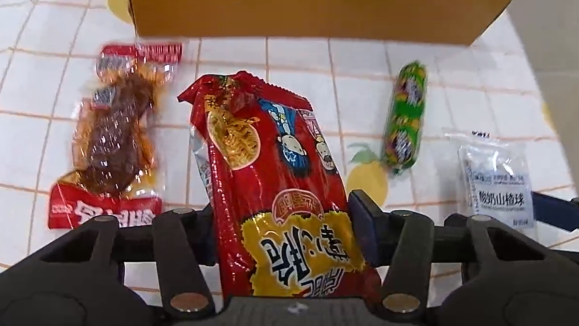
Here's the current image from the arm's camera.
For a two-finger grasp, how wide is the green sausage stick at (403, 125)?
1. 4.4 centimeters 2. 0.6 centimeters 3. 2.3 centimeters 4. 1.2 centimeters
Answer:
3. 2.3 centimeters
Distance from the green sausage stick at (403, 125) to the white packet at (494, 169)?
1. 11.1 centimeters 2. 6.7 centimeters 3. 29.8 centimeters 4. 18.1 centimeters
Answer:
2. 6.7 centimeters
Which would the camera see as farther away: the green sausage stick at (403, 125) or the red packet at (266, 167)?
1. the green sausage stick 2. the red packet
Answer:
1. the green sausage stick
